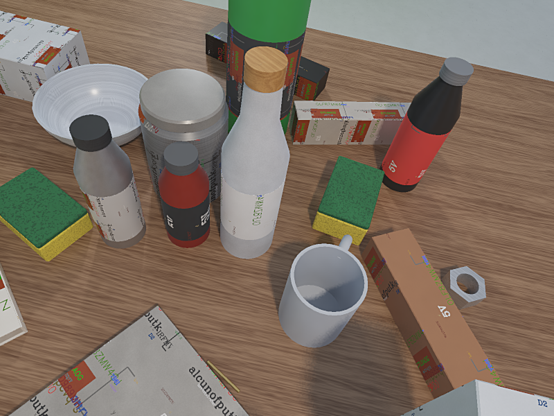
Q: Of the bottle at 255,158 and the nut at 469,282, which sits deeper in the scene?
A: The nut sits farther back.
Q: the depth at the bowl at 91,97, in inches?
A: Close to 21.7 in.
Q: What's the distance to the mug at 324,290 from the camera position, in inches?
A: The depth is 17.1 in.
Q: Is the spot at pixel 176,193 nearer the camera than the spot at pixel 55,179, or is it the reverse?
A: The spot at pixel 176,193, by the look of it.
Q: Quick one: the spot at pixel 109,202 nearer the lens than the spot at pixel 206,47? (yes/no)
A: Yes.
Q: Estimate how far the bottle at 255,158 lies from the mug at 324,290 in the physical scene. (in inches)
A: They're about 7.1 in apart.
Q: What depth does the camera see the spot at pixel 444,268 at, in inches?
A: It's 18.7 in away.
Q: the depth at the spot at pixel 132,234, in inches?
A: Estimated at 16.9 in.
